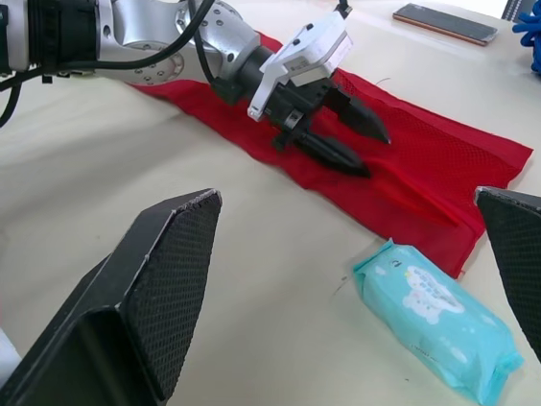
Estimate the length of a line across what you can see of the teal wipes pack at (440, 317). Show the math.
True span ≈ 4.7 cm
Edge pixels: (411, 351), (464, 290)
Apparent span = √((464 - 411)² + (351 - 290)²) = 81 px
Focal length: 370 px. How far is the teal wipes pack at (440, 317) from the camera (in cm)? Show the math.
Depth = focal length · true span / apparent span = 370 · 4.7 / 81 = 21.5 cm
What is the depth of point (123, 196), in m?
0.292
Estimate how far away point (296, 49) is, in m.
0.254
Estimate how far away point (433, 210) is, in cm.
28.4
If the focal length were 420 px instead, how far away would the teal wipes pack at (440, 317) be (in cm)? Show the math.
Depth = focal length · true span / apparent span = 420 · 4.7 / 81 = 24.4 cm
